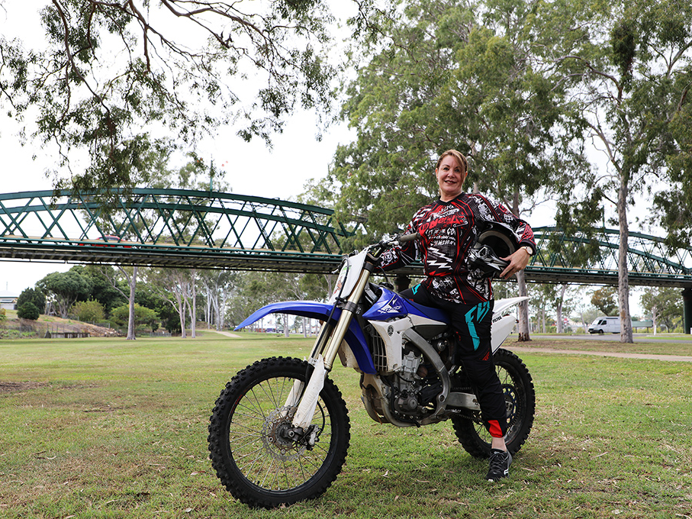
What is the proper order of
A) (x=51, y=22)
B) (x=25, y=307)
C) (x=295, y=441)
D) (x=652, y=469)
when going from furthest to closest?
(x=25, y=307), (x=51, y=22), (x=652, y=469), (x=295, y=441)

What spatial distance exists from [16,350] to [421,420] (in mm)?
23397

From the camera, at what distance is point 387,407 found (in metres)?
3.21

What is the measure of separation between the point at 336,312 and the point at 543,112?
17.3 metres

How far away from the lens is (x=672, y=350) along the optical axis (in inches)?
671

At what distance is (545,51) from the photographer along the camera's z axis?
19.7m

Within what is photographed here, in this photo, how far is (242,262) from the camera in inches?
1335

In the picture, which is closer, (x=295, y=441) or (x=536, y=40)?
(x=295, y=441)

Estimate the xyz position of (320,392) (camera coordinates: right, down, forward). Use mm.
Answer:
(-149, 766, 3140)

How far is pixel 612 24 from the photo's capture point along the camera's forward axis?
683 inches

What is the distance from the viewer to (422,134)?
22.0 meters

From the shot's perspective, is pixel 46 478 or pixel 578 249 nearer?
pixel 46 478

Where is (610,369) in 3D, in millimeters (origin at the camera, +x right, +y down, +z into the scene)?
(5147, 2144, 10642)

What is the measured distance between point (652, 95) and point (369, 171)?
1053cm

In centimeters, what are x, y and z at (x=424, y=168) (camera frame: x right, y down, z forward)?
(306, -354, 2124)

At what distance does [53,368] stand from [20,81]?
6630mm

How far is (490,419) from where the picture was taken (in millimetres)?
3533

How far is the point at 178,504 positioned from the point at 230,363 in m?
11.2

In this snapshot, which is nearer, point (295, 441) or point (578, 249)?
point (295, 441)

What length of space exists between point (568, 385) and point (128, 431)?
6225mm

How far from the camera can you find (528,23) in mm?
19244

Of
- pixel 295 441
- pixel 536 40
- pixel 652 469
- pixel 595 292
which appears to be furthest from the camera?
pixel 595 292

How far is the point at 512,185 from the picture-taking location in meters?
18.7
